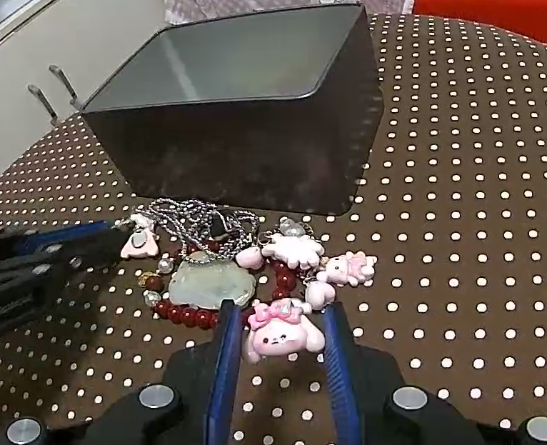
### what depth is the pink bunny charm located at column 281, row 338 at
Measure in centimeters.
12 cm from the camera.

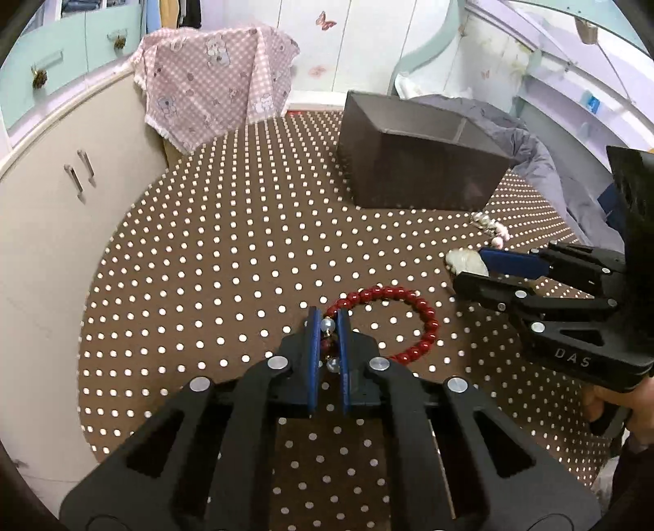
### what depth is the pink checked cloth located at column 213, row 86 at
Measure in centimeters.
69 cm from the camera.

